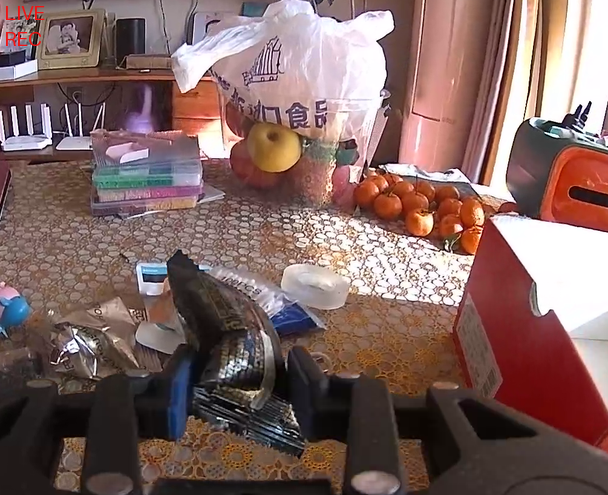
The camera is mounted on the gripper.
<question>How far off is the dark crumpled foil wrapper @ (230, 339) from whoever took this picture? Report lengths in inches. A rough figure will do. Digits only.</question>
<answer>5</answer>
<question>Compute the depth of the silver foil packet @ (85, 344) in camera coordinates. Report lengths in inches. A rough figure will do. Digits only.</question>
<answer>10</answer>
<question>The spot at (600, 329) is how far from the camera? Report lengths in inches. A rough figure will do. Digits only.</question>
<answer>14</answer>
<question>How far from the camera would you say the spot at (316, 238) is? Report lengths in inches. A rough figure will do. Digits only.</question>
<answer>19</answer>
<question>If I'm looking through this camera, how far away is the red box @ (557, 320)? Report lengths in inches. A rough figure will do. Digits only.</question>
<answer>8</answer>
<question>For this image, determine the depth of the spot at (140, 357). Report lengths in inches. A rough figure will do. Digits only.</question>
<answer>11</answer>
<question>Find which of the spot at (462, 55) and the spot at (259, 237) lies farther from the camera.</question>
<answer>spot at (462, 55)</answer>
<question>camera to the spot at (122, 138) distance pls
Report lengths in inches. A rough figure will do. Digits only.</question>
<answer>22</answer>
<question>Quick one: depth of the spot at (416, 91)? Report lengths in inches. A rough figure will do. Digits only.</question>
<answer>64</answer>
